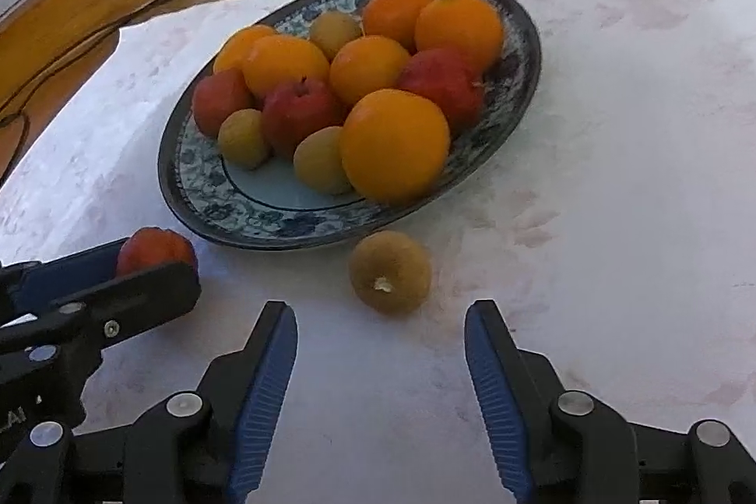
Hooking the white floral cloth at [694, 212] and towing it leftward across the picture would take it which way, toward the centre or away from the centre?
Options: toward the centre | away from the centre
toward the centre
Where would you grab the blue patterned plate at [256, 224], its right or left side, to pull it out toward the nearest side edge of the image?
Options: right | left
left
